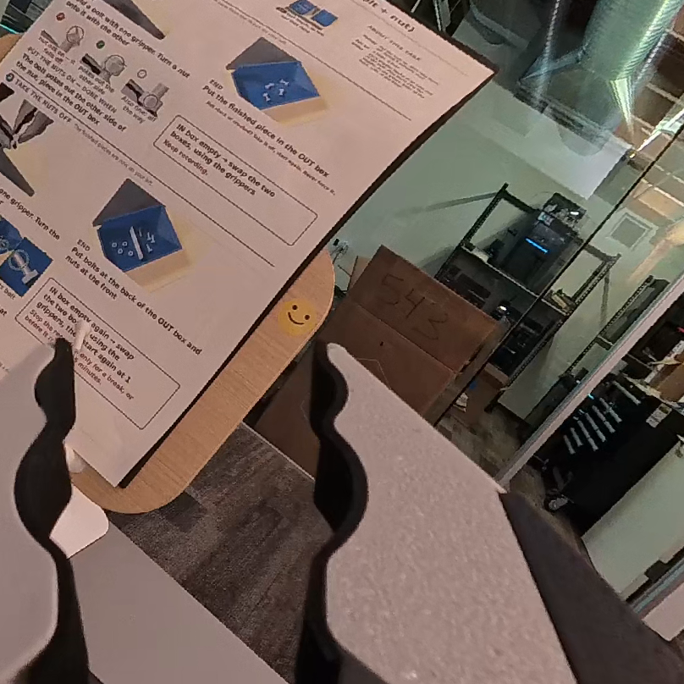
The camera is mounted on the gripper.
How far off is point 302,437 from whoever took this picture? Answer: 291.0 cm
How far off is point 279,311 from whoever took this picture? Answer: 45.8 cm
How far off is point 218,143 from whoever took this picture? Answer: 48.0 cm
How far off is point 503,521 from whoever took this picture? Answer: 9.2 cm
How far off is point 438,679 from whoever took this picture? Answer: 6.9 cm
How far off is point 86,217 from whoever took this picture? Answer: 46.7 cm
